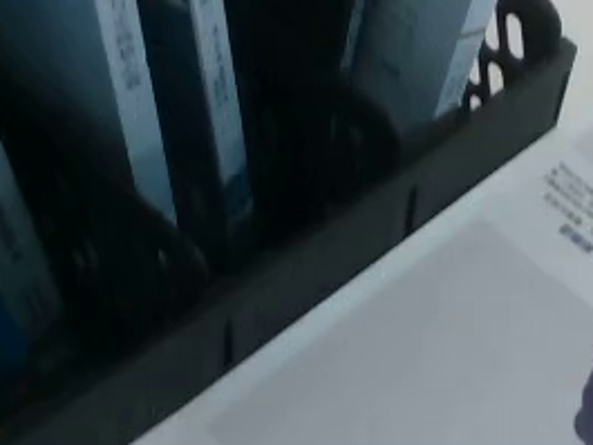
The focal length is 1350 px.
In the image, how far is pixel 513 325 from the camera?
45.6 centimetres

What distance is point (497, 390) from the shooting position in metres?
0.44

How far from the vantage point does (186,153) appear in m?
0.44

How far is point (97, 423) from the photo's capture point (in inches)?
15.78

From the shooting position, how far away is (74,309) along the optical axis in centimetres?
47.1

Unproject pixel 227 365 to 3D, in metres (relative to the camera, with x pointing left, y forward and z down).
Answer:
(0.022, 0.436, 0.046)

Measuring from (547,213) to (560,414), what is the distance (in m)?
0.08

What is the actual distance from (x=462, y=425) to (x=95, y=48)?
0.17m

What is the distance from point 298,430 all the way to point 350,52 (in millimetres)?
137

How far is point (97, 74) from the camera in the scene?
1.227ft

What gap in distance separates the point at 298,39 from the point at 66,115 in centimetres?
9.0

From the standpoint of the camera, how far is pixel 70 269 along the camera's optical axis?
1.517 feet

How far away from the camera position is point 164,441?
1.395 ft

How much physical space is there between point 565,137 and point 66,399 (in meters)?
0.22

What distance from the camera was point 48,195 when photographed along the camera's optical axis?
44.1cm

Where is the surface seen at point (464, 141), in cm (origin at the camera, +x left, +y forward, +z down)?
(-5.7, 45.9, -2.8)

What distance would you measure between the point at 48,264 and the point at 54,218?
0.02m

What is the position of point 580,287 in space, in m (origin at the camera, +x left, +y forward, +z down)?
(-0.099, 0.467, 0.022)
